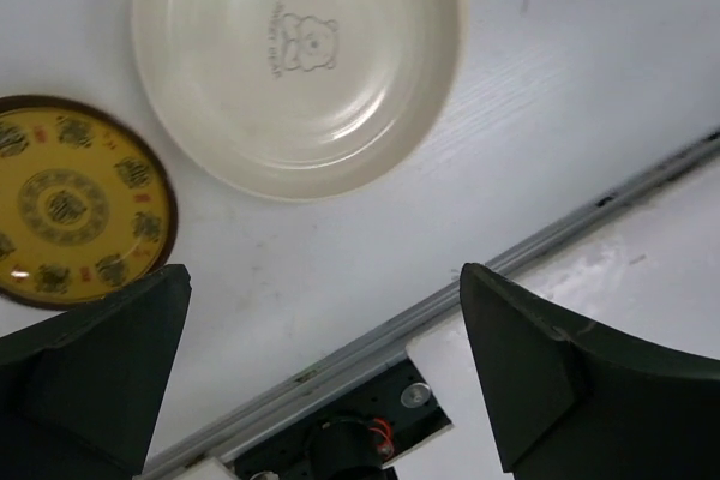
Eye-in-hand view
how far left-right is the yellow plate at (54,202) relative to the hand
Left by 18cm.
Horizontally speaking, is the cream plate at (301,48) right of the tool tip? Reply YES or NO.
NO.
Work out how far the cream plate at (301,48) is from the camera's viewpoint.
30cm.
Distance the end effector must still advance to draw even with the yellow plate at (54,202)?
13cm.
